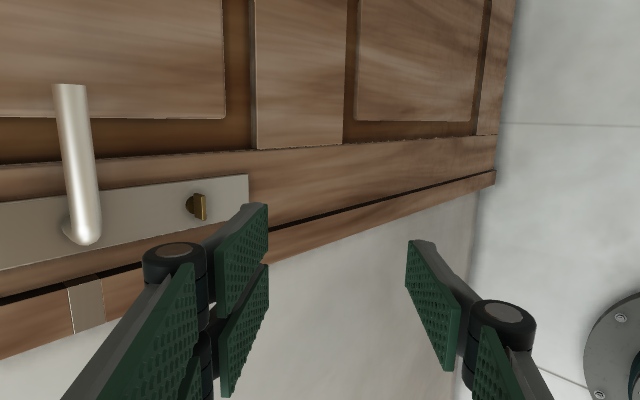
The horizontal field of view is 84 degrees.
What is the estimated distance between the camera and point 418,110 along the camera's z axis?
30.80 inches

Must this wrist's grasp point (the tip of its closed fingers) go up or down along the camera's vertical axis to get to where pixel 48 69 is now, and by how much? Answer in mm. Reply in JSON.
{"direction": "up", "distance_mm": 151}

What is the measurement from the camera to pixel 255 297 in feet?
0.556

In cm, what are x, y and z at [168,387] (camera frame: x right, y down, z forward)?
(-3.6, 4.4, 8.4)

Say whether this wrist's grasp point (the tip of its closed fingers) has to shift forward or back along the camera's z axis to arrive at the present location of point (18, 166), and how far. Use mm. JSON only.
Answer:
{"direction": "forward", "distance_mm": 134}

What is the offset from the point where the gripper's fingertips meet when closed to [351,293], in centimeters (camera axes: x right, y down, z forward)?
(6.0, 16.5, 60.4)

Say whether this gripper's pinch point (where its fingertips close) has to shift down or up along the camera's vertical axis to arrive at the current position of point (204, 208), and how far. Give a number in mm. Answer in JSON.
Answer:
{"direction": "up", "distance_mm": 28}

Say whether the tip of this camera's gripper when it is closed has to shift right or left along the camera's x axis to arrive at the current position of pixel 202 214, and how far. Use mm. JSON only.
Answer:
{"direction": "left", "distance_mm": 142}

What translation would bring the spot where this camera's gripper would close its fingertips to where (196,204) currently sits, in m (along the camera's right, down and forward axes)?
(-0.151, -0.032, 0.242)

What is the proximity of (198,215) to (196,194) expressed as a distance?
24 millimetres

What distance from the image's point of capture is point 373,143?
674 millimetres

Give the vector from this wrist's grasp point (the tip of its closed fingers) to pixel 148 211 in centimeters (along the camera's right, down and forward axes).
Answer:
(-19.3, -2.5, 21.6)

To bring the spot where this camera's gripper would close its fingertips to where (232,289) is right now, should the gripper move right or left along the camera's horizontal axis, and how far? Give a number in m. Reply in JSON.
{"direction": "left", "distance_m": 0.040}

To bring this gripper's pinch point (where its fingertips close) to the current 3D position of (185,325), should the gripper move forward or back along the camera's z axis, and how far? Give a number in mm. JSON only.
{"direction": "back", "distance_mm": 72}

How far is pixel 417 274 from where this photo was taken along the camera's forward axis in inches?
6.64

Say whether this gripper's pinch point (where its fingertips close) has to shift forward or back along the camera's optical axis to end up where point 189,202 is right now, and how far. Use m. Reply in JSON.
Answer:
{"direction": "forward", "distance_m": 0.243}

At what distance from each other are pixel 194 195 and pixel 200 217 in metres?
0.027

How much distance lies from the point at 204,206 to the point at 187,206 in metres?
0.022

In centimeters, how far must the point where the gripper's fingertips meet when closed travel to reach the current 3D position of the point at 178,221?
29.7

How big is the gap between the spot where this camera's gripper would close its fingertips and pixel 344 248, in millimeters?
562
